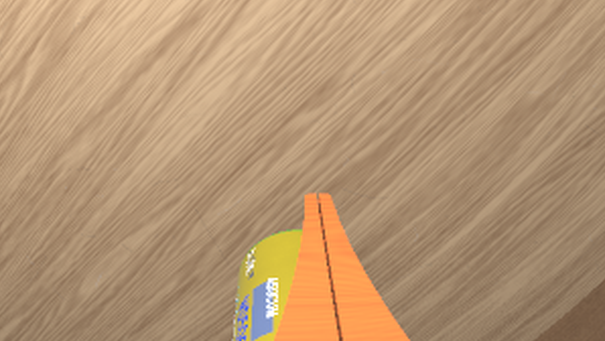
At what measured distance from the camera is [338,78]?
0.845 ft

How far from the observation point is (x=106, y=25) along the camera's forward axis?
0.787 ft

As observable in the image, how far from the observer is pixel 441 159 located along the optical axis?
27.9 cm

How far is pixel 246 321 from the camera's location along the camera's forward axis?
0.772 ft

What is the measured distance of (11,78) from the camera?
247 mm

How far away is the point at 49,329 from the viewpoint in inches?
12.47

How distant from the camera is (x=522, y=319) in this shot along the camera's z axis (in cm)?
33.3

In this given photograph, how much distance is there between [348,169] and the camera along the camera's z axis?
27.8 cm
